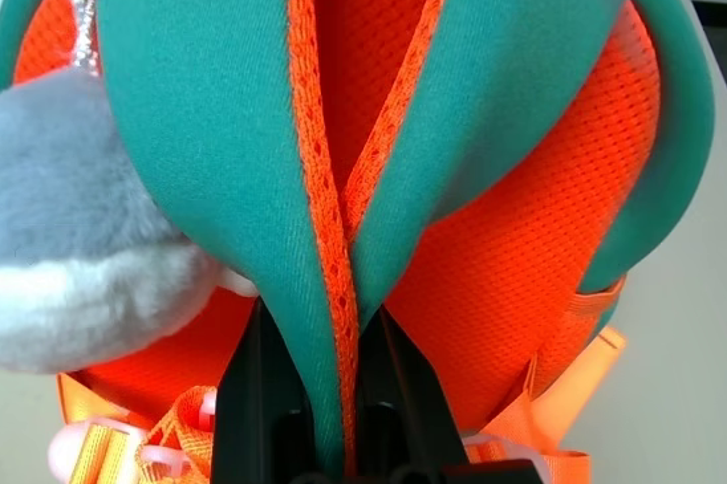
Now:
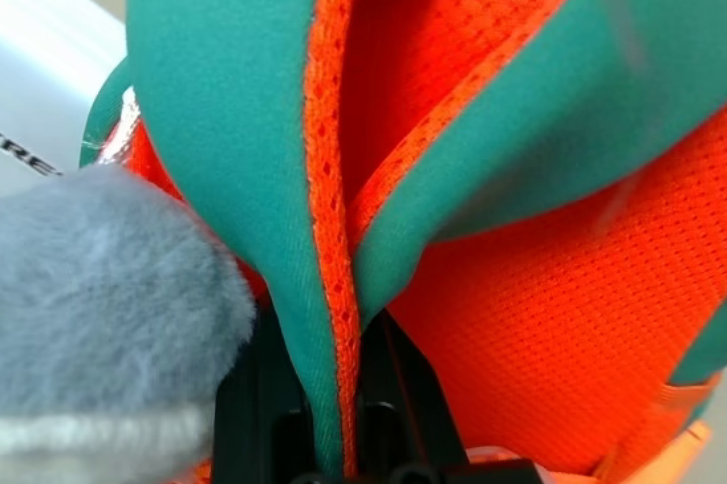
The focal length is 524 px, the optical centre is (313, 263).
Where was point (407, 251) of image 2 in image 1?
moved
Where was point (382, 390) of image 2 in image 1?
on the gripper
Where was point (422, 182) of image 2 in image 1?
moved
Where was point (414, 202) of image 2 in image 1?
moved
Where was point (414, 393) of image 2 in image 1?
on the gripper
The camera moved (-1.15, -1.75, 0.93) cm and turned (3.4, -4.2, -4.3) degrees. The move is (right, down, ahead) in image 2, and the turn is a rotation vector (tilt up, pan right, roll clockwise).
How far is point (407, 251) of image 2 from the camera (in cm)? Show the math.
Same point in image 1: it moved, so can't triangulate
Depth ≈ 8.8 cm
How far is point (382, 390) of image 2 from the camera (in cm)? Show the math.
Same point in image 1: it moves with the camera, so can't triangulate
Depth ≈ 8.6 cm
